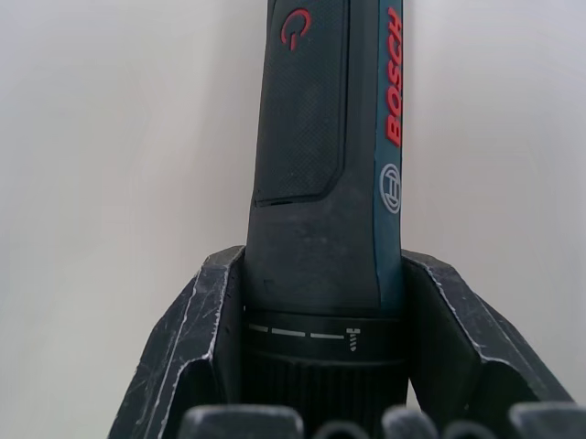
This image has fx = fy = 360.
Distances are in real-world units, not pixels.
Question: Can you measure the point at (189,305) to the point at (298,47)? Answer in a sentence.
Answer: The distance is about 6.2 cm.

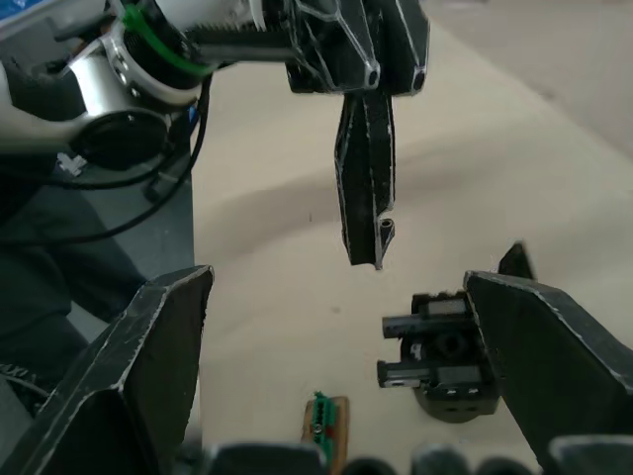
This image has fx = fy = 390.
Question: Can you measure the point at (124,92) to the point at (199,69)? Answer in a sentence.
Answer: The distance is about 5.3 cm.

